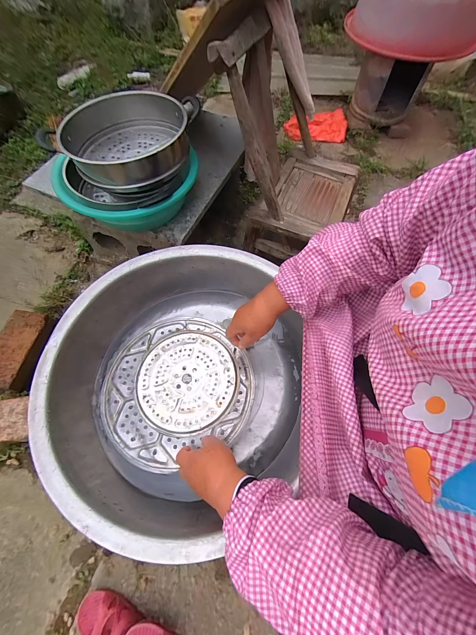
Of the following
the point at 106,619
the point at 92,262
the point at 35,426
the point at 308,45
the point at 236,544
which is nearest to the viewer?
the point at 236,544

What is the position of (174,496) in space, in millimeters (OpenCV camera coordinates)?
(-117, 329, 467)

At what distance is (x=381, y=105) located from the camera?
1388 mm

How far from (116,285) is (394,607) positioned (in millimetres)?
617

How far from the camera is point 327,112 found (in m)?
1.52

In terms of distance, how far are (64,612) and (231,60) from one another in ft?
4.03

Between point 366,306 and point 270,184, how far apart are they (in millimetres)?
429

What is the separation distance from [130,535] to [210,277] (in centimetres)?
50.3

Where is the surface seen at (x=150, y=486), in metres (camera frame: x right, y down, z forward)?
(-0.163, 0.314, 0.471)

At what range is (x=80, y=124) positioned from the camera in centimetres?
64.7

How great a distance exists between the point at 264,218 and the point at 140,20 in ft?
7.65

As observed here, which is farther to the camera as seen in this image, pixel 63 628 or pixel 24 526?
pixel 24 526

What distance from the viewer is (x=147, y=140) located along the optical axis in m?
0.69

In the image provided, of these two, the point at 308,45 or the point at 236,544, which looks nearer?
the point at 236,544

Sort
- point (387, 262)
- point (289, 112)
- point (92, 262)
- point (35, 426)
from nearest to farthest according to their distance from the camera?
point (387, 262) → point (35, 426) → point (92, 262) → point (289, 112)

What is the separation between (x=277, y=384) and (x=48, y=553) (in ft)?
2.27

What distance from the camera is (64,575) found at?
23.60 inches

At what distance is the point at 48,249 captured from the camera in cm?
105.7

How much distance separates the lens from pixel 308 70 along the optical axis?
1.63m

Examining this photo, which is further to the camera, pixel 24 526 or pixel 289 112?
pixel 289 112

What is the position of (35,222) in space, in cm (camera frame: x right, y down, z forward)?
(-89.1, -41.9, 111.7)

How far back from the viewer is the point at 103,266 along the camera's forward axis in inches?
39.92

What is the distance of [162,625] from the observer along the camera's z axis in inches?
21.87
